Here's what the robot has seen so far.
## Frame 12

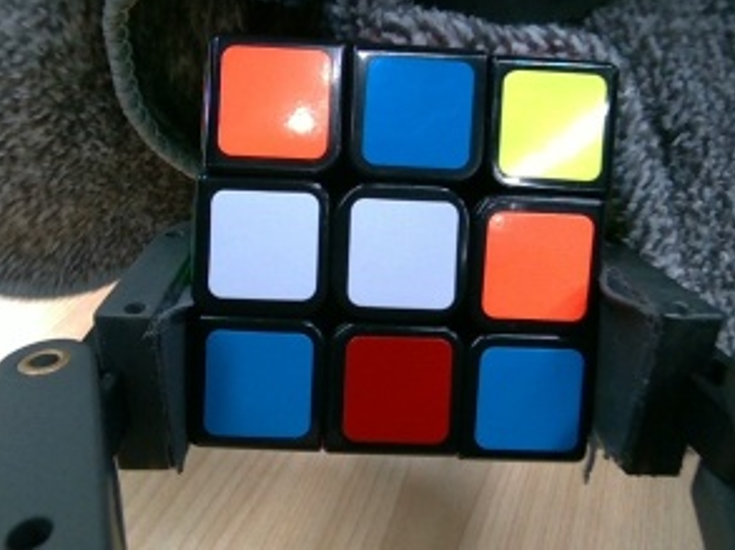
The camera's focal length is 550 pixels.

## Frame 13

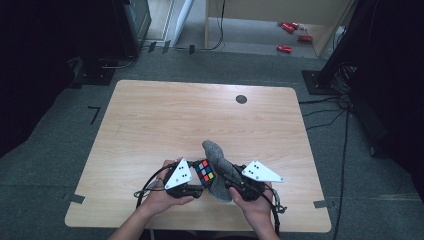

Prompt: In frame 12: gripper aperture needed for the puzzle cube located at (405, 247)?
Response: roughly 60 millimeters

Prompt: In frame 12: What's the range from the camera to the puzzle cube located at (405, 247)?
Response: roughly 82 millimeters

